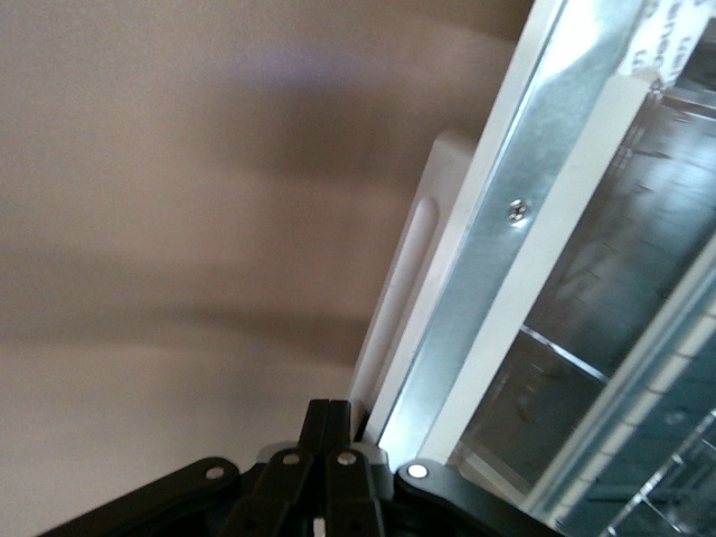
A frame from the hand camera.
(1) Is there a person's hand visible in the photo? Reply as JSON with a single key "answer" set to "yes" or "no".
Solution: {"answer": "no"}
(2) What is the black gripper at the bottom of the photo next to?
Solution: The black gripper is next to the lower end of the frame with the shiny metal strip.
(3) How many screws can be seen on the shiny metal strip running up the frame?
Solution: There is one screw on the metal strip.
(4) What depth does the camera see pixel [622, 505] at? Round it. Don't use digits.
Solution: twenty-five centimetres
